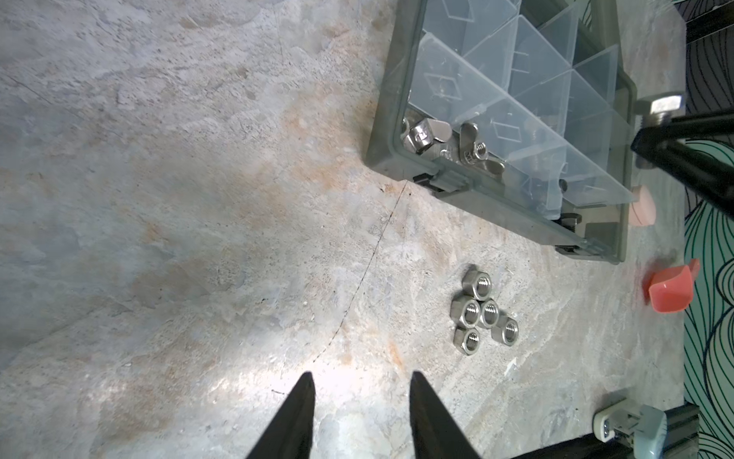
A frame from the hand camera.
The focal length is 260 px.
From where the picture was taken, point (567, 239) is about 0.23 m away.
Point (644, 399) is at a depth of 0.39 m.
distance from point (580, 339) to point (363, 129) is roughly 0.36 m
